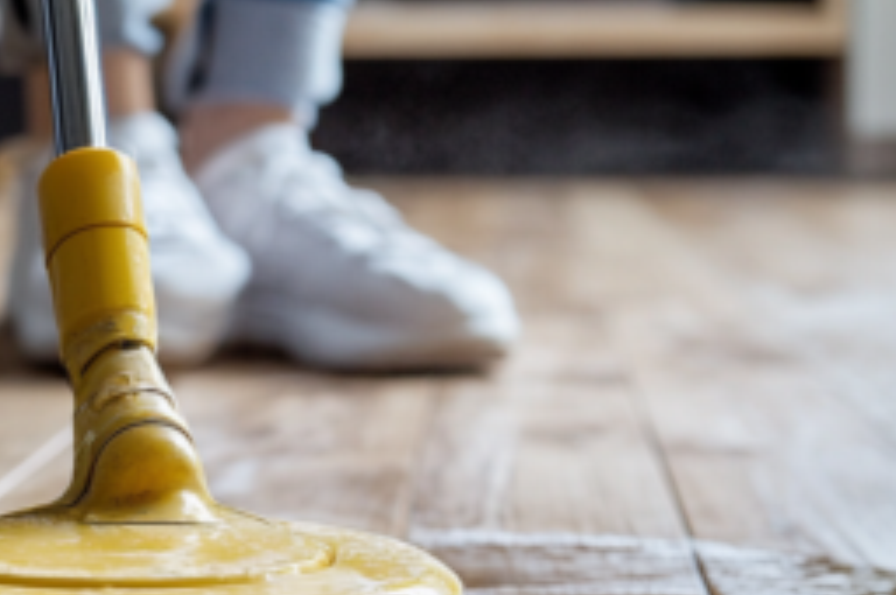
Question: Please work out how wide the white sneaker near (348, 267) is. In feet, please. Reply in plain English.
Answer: The white sneaker near (348, 267): about 0.4 ft.

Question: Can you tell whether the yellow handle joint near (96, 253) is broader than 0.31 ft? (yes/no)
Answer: No

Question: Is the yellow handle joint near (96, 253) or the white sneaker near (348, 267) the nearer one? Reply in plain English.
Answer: The yellow handle joint is nearer the lens.

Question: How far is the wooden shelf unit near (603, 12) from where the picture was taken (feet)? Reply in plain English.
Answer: Approximately 14.9 ft.

